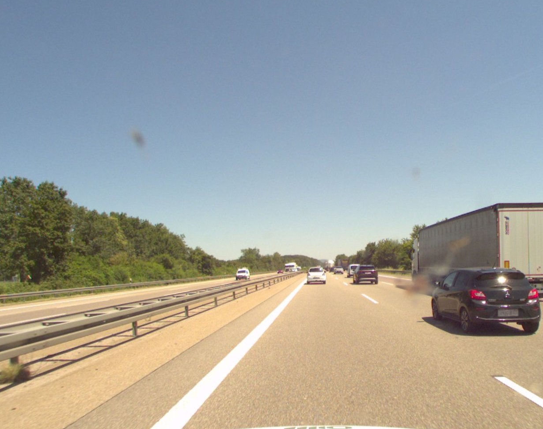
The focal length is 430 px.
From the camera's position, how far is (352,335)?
9.13 metres

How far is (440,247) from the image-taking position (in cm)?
2457

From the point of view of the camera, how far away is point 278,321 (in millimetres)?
11941

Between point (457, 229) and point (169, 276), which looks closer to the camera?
point (457, 229)

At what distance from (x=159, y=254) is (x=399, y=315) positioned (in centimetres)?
7374

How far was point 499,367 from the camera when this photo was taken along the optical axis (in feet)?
18.8

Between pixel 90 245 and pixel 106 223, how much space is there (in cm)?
1315

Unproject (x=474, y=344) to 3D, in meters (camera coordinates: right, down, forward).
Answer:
(3.85, 2.41, 7.55)

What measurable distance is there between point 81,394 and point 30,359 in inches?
119

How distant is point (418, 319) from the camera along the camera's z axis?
1154 cm

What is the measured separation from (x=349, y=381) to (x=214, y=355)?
2.90m

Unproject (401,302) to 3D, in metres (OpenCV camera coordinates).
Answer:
(5.37, 3.58, 16.81)

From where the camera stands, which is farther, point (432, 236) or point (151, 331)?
point (432, 236)

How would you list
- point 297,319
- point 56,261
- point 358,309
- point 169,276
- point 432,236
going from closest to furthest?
point 297,319 → point 358,309 → point 432,236 → point 56,261 → point 169,276

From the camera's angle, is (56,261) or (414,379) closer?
(414,379)

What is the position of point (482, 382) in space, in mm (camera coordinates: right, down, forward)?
(2689, 2096, 5018)

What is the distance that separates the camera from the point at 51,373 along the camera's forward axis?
6587 mm

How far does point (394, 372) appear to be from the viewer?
5773mm

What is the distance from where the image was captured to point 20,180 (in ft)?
213

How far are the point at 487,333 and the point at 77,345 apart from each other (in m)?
8.38

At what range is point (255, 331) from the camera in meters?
10.1

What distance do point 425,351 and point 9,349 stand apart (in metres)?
6.26

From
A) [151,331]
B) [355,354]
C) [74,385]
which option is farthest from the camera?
[151,331]
